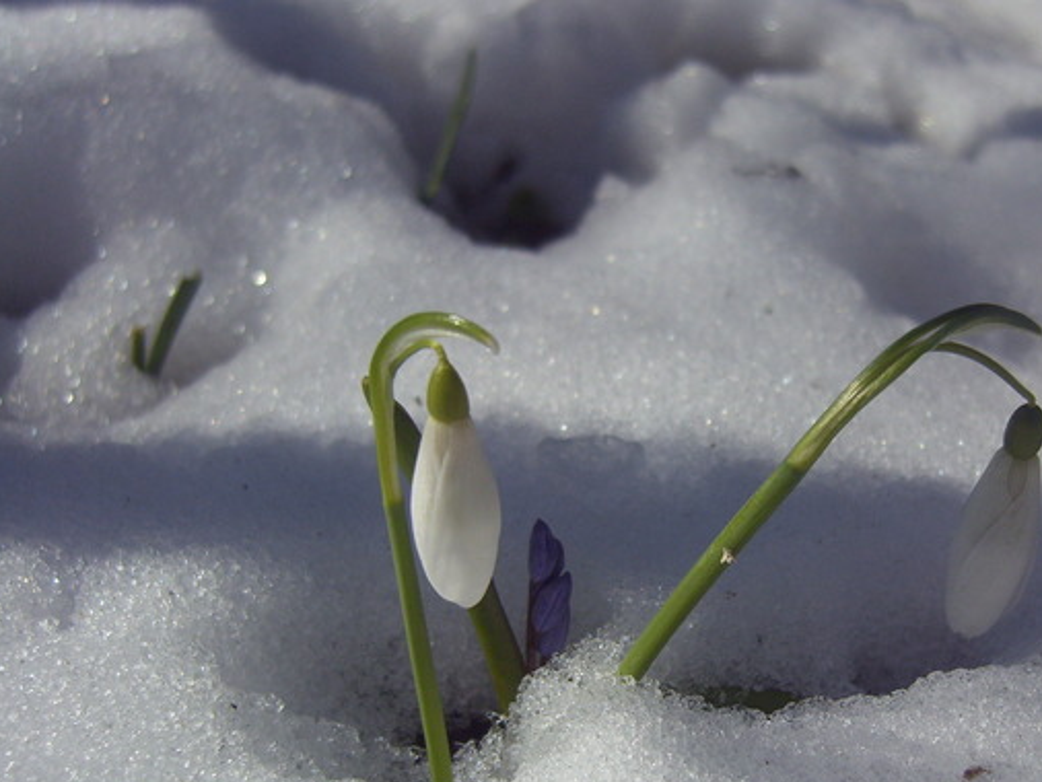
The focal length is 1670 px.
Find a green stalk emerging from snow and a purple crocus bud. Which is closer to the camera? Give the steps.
Green stalk emerging from snow: pixel (810, 453), depth ≈ 18.8 cm
Purple crocus bud: pixel (546, 597), depth ≈ 21.4 cm
Depths: 18.8 < 21.4
Closer to the camera: green stalk emerging from snow
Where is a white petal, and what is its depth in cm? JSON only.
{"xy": [993, 544], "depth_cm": 20.4}
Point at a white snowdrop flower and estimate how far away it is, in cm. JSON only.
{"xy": [454, 496], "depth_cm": 18.2}
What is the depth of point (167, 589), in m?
0.22
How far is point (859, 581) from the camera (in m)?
0.24
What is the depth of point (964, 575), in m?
0.21
